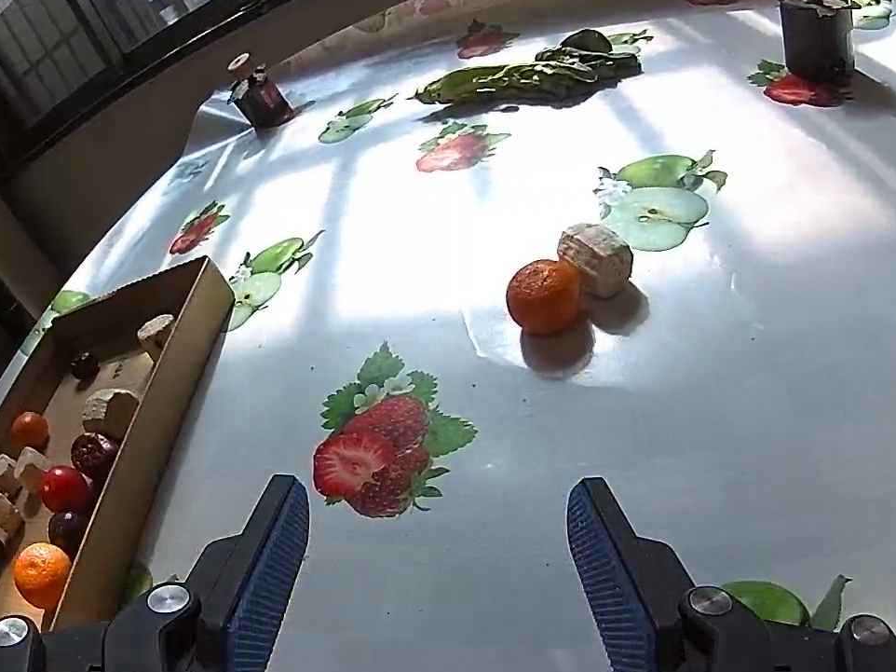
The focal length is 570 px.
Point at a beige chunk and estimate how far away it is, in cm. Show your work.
Pixel: (595, 259)
Edges: (574, 224), (623, 290)
Apparent span = √((623 - 574)² + (290 - 224)²) = 82 px
Real span ≈ 3.7 cm
Depth = focal length · real span / apparent span = 570 · 3.7 / 82 = 25.7 cm
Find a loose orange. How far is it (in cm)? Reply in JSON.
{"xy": [544, 296], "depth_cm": 23.6}
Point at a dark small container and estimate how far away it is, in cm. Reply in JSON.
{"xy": [814, 35], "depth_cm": 29.1}
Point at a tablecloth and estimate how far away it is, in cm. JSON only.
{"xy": [770, 441], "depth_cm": 17.4}
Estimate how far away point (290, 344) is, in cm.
32.0
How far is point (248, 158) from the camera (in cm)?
61.5
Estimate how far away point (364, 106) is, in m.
0.577
